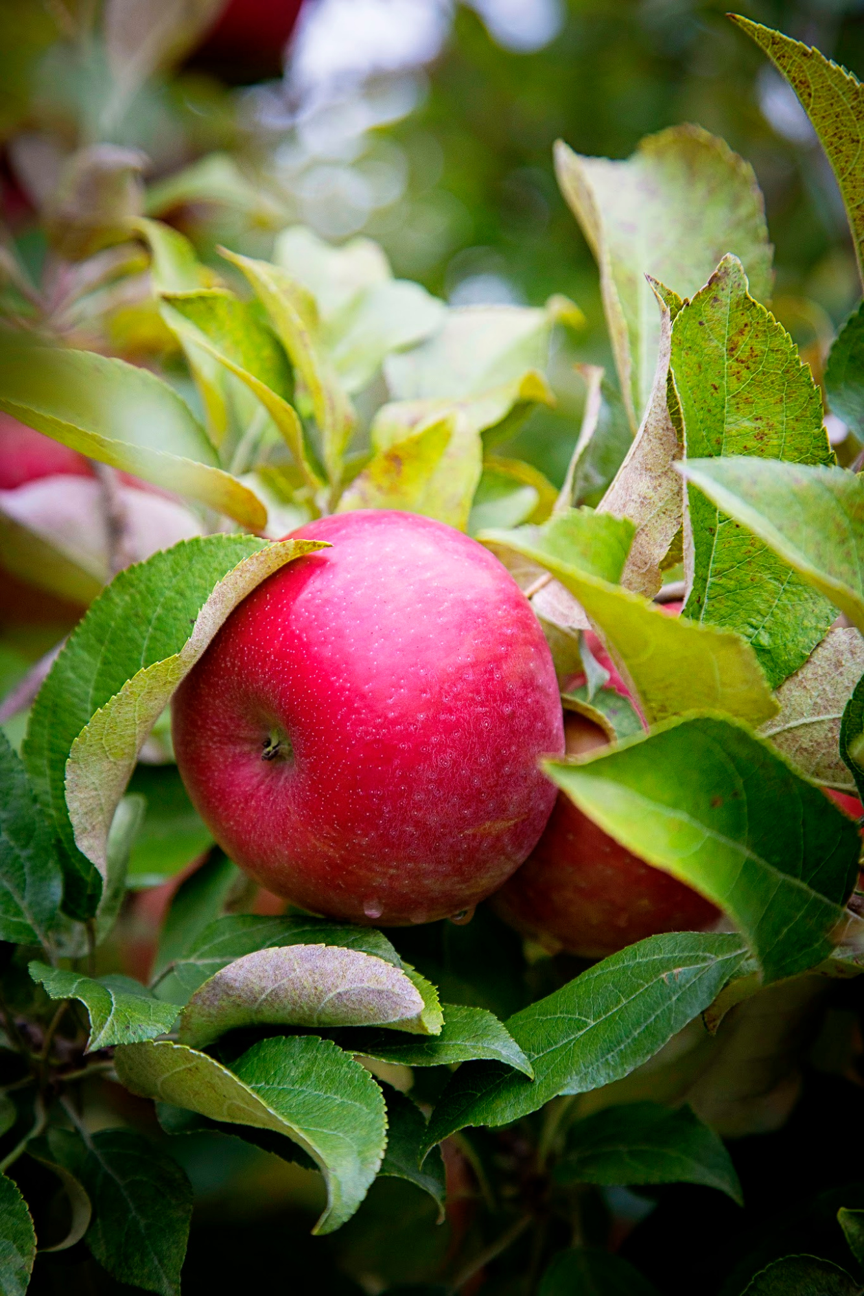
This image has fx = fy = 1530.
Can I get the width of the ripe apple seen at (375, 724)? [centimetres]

7.6

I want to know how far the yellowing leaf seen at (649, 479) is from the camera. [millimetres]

282

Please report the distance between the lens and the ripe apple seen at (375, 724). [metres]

0.274

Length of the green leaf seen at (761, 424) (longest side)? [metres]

0.077

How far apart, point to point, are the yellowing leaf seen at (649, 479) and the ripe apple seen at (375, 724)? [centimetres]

6.8

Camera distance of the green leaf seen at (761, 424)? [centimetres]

27.4

